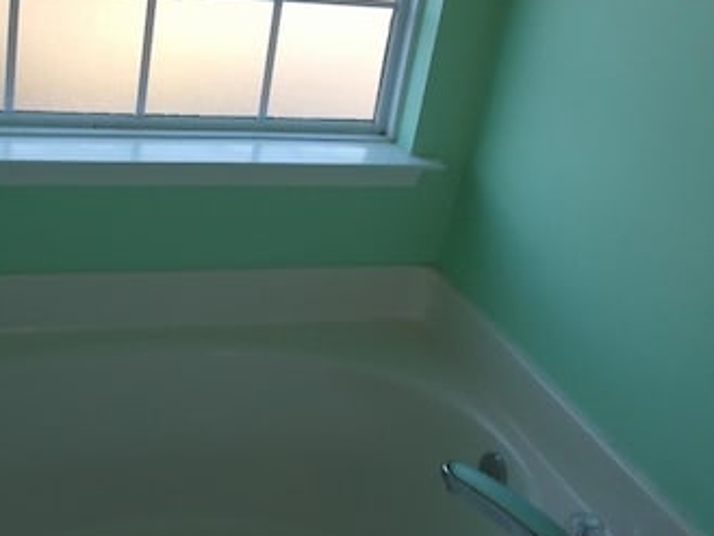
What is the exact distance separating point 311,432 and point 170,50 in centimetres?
77

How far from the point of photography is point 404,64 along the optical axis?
197cm

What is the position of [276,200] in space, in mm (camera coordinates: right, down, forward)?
(-153, -128, 1915)

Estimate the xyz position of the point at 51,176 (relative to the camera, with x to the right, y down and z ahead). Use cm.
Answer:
(-53, -16, 171)

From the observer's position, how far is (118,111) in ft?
6.02

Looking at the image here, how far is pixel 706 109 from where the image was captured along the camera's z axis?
1.44 meters

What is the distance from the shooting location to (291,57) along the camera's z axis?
1931 millimetres

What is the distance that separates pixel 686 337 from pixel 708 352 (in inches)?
1.7

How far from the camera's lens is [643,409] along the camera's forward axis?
1.57 m

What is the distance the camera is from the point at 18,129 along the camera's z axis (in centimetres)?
176

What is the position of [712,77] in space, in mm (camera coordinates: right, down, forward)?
(481, -262, 1422)

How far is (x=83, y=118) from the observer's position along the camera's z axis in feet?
5.94

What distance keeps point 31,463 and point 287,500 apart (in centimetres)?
50

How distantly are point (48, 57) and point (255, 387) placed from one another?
0.72m

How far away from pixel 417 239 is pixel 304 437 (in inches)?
17.9

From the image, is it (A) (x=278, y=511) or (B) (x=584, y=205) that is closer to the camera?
(B) (x=584, y=205)

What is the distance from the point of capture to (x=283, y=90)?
195cm

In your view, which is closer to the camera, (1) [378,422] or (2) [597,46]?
(2) [597,46]

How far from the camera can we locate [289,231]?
6.44 feet

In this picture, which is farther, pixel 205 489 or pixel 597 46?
pixel 205 489

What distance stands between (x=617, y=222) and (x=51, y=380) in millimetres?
1001
